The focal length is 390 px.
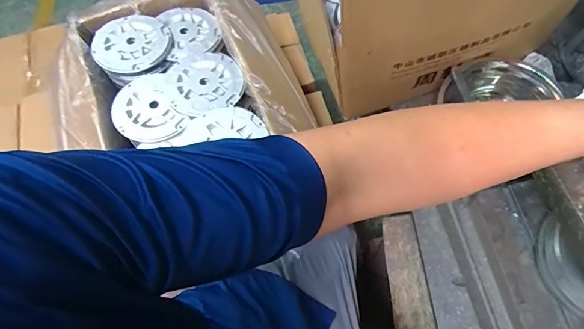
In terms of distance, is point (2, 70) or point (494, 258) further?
point (2, 70)

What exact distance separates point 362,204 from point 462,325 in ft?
1.388

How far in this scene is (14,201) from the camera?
0.196 metres

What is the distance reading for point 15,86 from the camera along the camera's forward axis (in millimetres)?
1396

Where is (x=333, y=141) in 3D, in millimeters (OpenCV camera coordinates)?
(33, -18, 292)

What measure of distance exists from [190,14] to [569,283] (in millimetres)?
799

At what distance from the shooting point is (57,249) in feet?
0.661

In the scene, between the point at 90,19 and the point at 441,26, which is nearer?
the point at 441,26

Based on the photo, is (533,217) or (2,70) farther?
(2,70)

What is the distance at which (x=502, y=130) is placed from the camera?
0.282 meters

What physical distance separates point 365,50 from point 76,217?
1.671 ft

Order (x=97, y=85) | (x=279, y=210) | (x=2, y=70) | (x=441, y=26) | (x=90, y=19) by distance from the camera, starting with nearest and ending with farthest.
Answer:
(x=279, y=210) < (x=441, y=26) < (x=97, y=85) < (x=90, y=19) < (x=2, y=70)

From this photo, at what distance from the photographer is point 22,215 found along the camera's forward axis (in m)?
0.196

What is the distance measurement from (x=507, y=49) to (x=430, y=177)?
0.558m

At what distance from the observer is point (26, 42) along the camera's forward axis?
1307mm

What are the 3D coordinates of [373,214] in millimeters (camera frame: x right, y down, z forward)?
(67, 41, 306)

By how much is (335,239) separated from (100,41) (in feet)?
1.837

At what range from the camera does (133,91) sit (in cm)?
71.6

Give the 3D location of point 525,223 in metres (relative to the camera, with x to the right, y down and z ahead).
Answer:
(0.367, 0.092, 0.565)

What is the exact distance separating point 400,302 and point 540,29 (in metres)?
0.683

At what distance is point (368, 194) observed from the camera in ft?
0.951

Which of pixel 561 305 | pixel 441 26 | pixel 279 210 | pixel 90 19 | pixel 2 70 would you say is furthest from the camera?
pixel 2 70

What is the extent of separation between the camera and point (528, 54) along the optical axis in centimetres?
74.4
